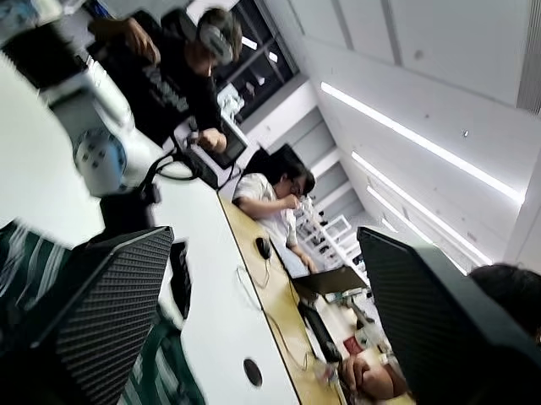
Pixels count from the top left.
| distance from camera to the spot at column 57, row 21 | 217 millimeters. |
| distance from camera to the spot at column 407, row 371 | 73 millimeters. |
| straight-line distance the spot at column 407, row 371 to the spot at column 312, row 331 | 782 millimeters. |
